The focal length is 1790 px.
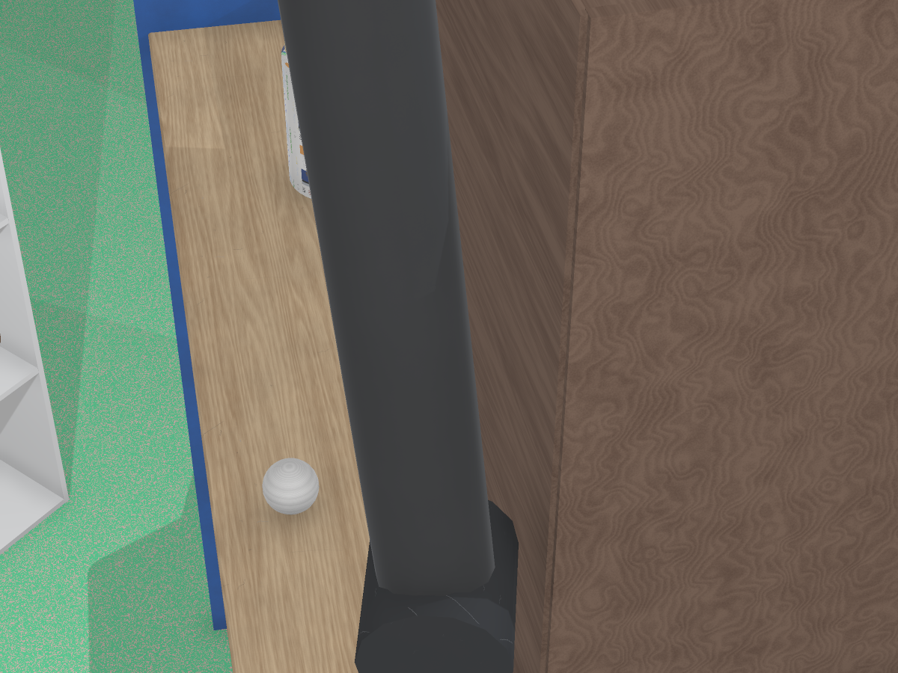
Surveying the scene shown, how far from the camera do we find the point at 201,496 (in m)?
2.18

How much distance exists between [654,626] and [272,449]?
0.37 meters

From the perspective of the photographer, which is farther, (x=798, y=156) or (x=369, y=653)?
(x=369, y=653)

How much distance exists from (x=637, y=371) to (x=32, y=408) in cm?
164.5

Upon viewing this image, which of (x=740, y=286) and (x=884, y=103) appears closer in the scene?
(x=884, y=103)

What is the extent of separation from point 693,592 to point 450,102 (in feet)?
1.05

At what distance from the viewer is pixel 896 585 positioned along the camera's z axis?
42.88 inches

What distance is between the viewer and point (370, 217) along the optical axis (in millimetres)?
766

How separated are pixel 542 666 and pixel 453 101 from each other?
338 millimetres

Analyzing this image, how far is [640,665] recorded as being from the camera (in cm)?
107.8

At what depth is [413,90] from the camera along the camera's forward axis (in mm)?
732

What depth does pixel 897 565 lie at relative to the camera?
1076 millimetres

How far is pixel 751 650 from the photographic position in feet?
3.60

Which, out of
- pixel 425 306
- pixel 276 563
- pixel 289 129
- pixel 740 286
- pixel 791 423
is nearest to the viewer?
pixel 425 306

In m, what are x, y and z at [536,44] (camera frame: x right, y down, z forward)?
(0.042, -0.138, 0.845)

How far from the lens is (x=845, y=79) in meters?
0.82

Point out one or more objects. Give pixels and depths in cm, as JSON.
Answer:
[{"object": "ball", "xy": [290, 486], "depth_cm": 124.1}]

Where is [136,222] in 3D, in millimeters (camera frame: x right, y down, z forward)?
(-524, -191, 2998)
